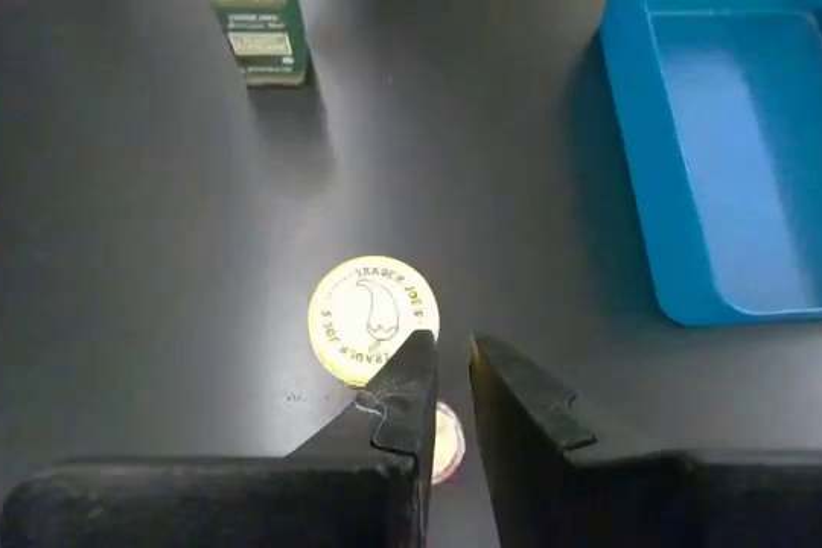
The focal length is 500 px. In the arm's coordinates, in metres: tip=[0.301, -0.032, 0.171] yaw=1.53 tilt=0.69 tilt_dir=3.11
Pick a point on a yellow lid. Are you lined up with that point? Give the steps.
Yellow lid: pixel (372, 305)
Going straight down, the gripper lands at: (434, 410)
Error right in the image ≈ -0.026 m
Error up in the image ≈ 0.031 m
Image right, in the arm's axes = (cos(yaw), sin(yaw)) = (cos(1.53), sin(1.53)) = (0.041, 0.999)
Image up, in the arm's axes = (-sin(yaw), cos(yaw)) = (-0.999, 0.041)
Move = error right × image right + error up × image up = -0.026 × (0.041, 0.999) + 0.031 × (-0.999, 0.041) = (-0.032, -0.025) m
Target = tip + move = (0.301, -0.032) + (-0.032, -0.025) = (0.269, -0.057) m
Distance to move = √((-0.032)² + (-0.025)²) = 0.041 m
Lined up (within 0.02 m)? 0.041 ≥ 0.02, so no
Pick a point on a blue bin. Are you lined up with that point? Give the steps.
Blue bin: pixel (757, 82)
Going straight down, the gripper lands at: (434, 410)
Error right in the image ≈ 0.233 m
Error up in the image ≈ 0.227 m
Image right, in the arm's axes = (cos(yaw), sin(yaw)) = (cos(1.53), sin(1.53)) = (0.041, 0.999)
Image up, in the arm's axes = (-sin(yaw), cos(yaw)) = (-0.999, 0.041)
Move = error right × image right + error up × image up = 0.233 × (0.041, 0.999) + 0.227 × (-0.999, 0.041) = (-0.217, 0.242) m
Target = tip + move = (0.301, -0.032) + (-0.217, 0.242) = (0.084, 0.210) m
Distance to move = √((-0.217)² + 0.242²) = 0.325 m
Lined up (within 0.02 m)? 0.325 ≥ 0.02, so no
